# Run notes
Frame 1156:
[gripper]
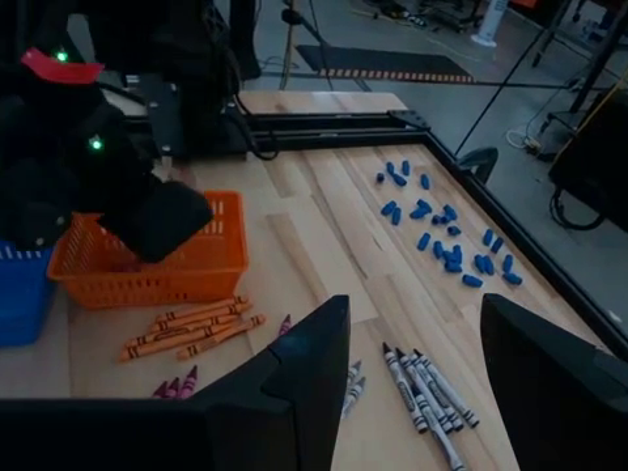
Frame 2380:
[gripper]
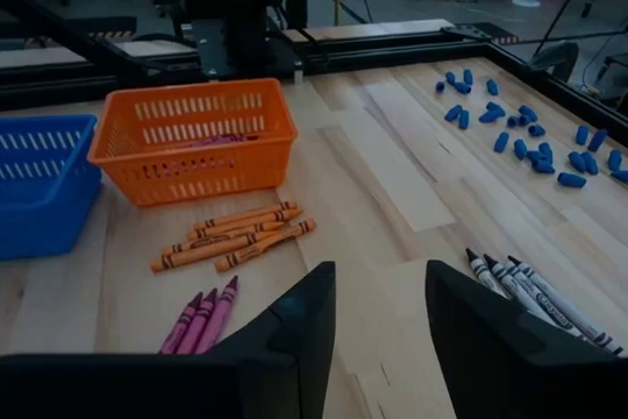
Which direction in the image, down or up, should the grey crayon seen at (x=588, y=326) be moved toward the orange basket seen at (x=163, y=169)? Up
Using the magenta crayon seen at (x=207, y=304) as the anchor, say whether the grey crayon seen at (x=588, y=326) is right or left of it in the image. Right
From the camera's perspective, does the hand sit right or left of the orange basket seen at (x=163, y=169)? Right
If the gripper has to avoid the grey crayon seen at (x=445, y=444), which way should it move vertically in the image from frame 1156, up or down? Up
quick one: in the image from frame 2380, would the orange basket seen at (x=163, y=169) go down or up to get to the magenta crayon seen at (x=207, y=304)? Down
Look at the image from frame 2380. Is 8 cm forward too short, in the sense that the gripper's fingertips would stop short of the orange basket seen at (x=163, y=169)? Yes
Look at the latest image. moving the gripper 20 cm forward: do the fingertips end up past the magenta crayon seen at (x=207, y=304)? Yes
